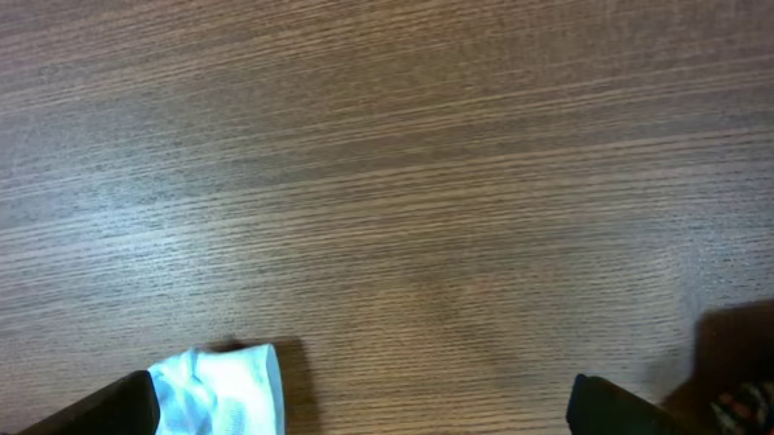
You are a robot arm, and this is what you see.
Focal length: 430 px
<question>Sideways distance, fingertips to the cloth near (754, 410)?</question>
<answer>right 14.1 cm</answer>
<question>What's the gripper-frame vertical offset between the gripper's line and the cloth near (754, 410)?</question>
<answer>down 5.3 cm</answer>
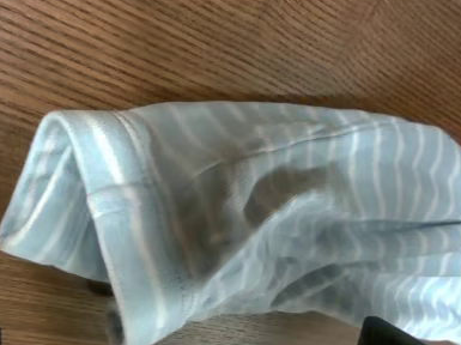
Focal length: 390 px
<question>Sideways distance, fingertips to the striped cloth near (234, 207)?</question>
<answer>right 1.9 cm</answer>
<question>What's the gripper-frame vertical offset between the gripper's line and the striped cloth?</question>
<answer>up 0.8 cm</answer>
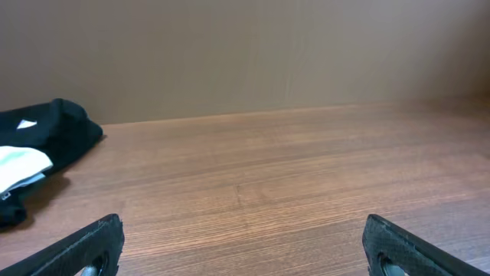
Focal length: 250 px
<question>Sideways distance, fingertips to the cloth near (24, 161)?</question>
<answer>left 31.4 cm</answer>
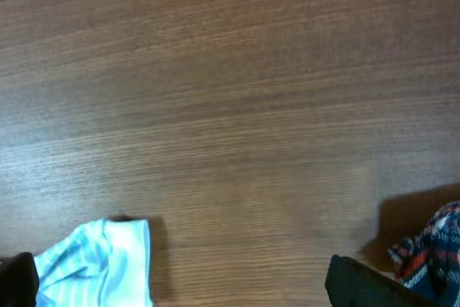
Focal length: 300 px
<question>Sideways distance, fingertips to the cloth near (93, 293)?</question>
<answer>left 7.8 cm</answer>
